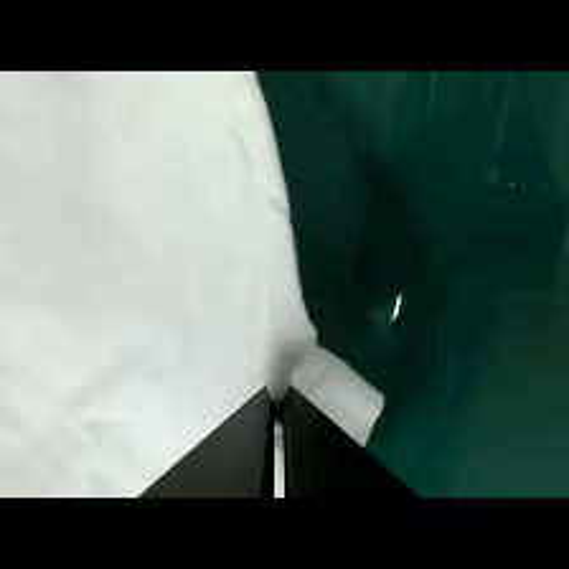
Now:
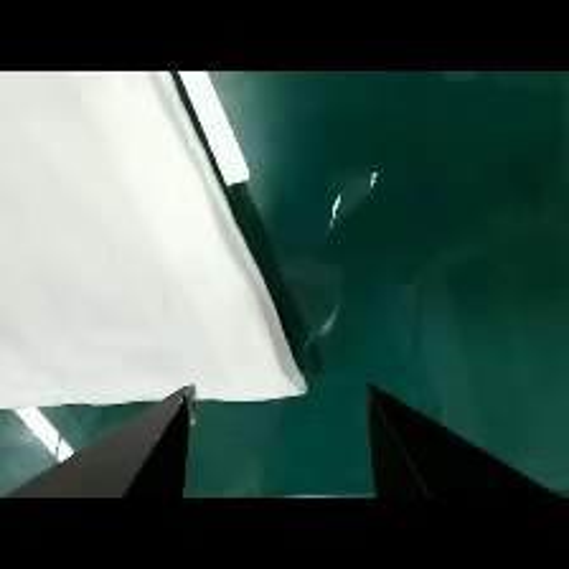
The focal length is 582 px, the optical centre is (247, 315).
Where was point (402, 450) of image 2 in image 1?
on the gripper
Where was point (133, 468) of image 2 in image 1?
on the gripper
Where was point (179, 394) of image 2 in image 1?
on the gripper
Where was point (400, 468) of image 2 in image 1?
on the gripper
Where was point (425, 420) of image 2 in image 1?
on the gripper
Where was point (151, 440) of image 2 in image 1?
on the gripper
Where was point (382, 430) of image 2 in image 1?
on the gripper
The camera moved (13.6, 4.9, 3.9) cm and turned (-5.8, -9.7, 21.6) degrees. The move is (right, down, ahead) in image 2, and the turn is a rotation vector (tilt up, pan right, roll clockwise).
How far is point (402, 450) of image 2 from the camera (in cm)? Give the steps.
Same point in image 1: it moves with the camera, so can't triangulate
Depth ≈ 14.2 cm
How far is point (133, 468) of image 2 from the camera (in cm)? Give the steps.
Same point in image 1: it moves with the camera, so can't triangulate
Depth ≈ 11.7 cm
